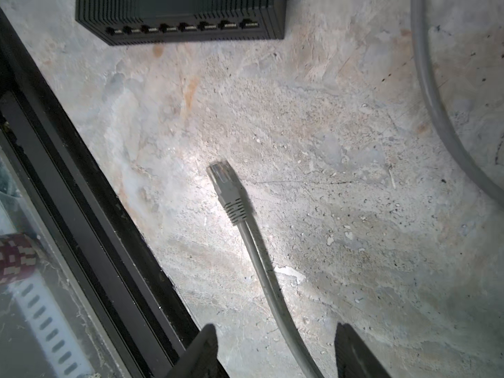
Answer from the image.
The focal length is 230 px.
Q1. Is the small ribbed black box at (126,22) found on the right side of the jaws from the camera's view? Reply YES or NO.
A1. NO

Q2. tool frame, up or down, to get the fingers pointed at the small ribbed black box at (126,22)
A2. up

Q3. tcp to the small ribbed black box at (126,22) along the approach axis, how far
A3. about 0.13 m

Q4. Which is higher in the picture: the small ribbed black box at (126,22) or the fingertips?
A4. the small ribbed black box at (126,22)

